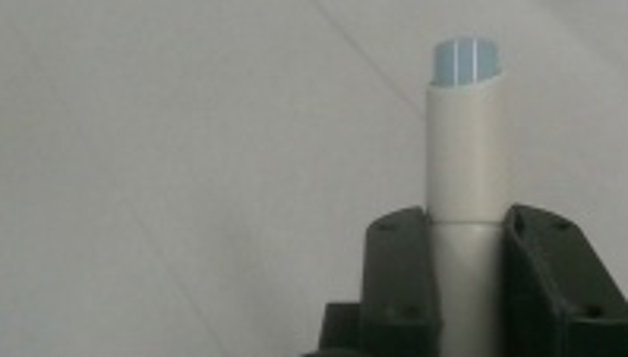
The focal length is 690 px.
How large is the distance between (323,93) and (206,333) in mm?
88

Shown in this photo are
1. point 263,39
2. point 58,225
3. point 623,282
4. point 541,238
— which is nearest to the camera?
point 541,238

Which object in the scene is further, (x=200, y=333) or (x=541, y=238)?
(x=200, y=333)

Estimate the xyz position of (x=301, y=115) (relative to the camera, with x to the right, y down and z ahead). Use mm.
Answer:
(-3, -20, 228)

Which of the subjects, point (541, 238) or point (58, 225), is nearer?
point (541, 238)

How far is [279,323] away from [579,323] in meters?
0.133

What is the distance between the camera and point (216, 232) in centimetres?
20.8

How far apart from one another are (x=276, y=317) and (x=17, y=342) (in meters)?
0.069

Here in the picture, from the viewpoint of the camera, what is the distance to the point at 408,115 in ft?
0.739

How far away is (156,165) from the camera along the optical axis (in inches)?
8.71

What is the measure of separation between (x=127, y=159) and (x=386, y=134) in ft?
0.266

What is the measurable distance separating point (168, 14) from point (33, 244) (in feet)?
0.308

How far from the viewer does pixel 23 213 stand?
0.705ft

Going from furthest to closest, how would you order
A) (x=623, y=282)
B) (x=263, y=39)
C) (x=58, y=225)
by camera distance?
(x=263, y=39)
(x=58, y=225)
(x=623, y=282)

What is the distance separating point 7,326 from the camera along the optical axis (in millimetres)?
196

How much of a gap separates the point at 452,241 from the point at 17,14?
21.4 cm

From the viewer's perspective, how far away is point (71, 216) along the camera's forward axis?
0.214 m

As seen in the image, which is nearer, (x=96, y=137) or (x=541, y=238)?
(x=541, y=238)

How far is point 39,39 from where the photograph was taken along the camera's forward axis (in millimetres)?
251

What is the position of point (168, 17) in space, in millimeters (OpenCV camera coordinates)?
(-49, -56, 253)

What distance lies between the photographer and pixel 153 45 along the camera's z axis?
9.71 inches

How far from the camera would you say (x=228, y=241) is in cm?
20.6

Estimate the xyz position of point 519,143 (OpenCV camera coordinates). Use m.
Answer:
(0.067, -0.011, 0.217)
